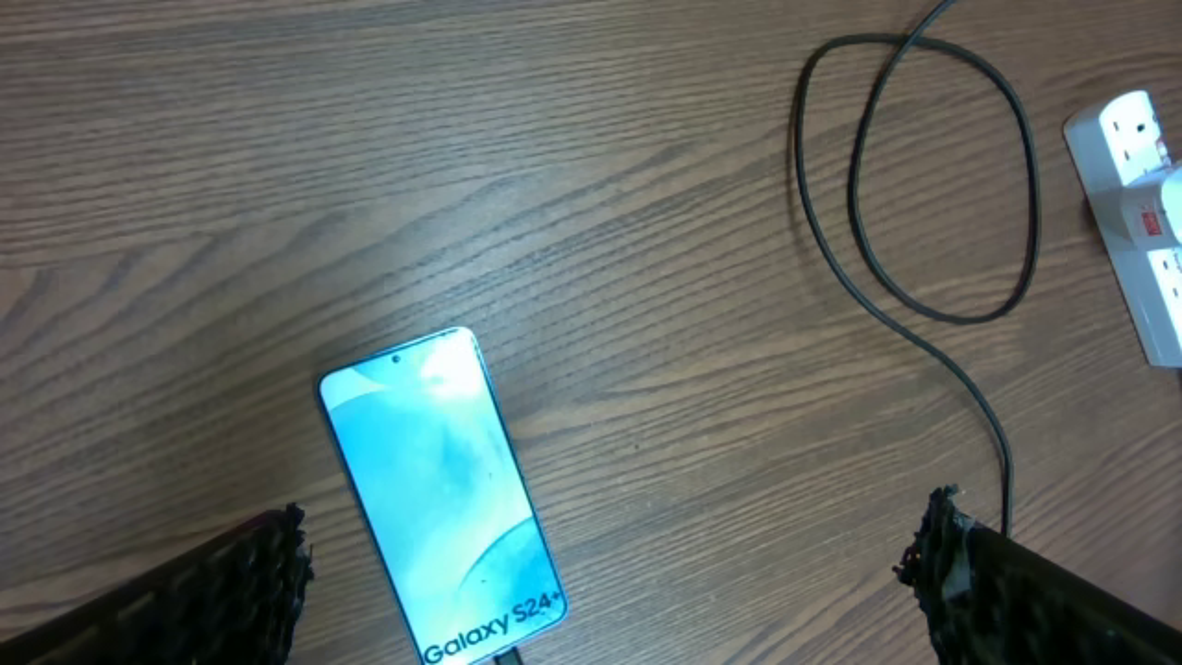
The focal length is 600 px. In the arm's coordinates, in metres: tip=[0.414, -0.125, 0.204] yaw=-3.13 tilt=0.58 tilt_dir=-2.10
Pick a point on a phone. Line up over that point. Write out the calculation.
Phone: at (433, 471)
Going straight down, the gripper lands at: (455, 414)
Error right in the picture ~ -0.010 m
Error up in the picture ~ -0.027 m
Picture right, in the arm's axes = (cos(yaw), sin(yaw)) = (cos(-3.13), sin(-3.13)) = (-1.000, -0.012)
Picture up, in the arm's axes = (-sin(yaw), cos(yaw)) = (0.012, -1.000)
Move = error right * picture right + error up * picture up = -0.010 * (-1.000, -0.012) + (-0.027) * (0.012, -1.000) = (0.010, 0.027) m
Target = tip + move = (0.414, -0.125) + (0.010, 0.027) = (0.424, -0.098) m
Distance to move = sqrt(0.010**2 + 0.027**2) = 0.029 m
Lined up to begin with (within 0.02 m)? 0.029 >= 0.02, so no
